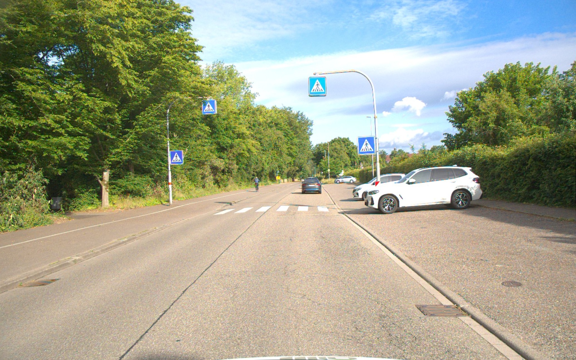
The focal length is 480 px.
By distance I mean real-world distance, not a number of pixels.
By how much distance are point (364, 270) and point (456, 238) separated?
167 inches

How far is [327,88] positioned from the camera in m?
22.1

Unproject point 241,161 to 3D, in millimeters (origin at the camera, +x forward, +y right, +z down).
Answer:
(68461, -7200, -2143)

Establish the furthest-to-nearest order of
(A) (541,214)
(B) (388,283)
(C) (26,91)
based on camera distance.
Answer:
(C) (26,91) > (A) (541,214) > (B) (388,283)

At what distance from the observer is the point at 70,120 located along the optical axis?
19.4 metres

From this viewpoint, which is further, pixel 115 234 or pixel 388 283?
pixel 115 234

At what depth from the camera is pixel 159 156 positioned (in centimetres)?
3442

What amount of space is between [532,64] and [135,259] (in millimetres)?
40369

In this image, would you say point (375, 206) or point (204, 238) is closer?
point (204, 238)

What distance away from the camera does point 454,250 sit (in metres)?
9.90

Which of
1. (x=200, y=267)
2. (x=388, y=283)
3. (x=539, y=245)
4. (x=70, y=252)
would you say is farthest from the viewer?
(x=70, y=252)

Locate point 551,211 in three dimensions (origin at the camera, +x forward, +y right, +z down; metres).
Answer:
(15.58, 8.32, 1.04)

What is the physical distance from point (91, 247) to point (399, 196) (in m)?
11.6

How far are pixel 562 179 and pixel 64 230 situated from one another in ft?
55.1

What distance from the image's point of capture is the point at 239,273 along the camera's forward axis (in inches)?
325

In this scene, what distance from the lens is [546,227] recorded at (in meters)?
12.5

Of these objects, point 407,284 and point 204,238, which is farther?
point 204,238

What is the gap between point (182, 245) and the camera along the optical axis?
12.4m

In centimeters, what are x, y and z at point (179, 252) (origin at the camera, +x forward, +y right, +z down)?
(1101, -257, 164)

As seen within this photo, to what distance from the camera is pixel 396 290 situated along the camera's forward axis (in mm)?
6938

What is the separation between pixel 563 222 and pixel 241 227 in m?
9.62

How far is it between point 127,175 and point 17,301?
22675 millimetres

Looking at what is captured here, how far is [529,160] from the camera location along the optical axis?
18.4 metres
